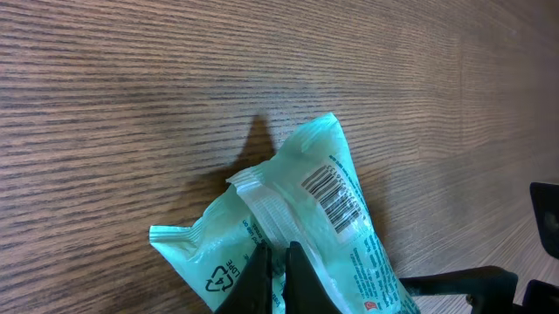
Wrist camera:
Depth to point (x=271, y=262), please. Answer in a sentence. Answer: The picture puts point (x=271, y=262) at a depth of 3.5 inches.
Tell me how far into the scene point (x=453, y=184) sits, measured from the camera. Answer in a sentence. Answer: The camera sees point (x=453, y=184) at a depth of 9.6 inches.
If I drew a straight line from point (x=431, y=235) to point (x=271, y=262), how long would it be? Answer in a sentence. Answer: distance from point (x=431, y=235) to point (x=271, y=262) is roughly 7.3 inches
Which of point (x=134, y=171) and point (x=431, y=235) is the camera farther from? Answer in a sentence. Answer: Given point (x=134, y=171) and point (x=431, y=235), the farther one from the lens is point (x=431, y=235).
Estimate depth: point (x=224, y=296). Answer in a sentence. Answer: Point (x=224, y=296) has a depth from the camera of 3.9 inches.
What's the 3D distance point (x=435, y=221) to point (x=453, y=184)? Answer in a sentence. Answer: Measured point to point, point (x=435, y=221) and point (x=453, y=184) are 1.7 inches apart.
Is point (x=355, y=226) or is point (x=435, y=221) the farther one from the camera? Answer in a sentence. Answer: From the camera's viewpoint, the farther of point (x=355, y=226) and point (x=435, y=221) is point (x=435, y=221).
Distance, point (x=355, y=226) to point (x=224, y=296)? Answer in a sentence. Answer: The actual distance between point (x=355, y=226) and point (x=224, y=296) is close to 2.1 inches.
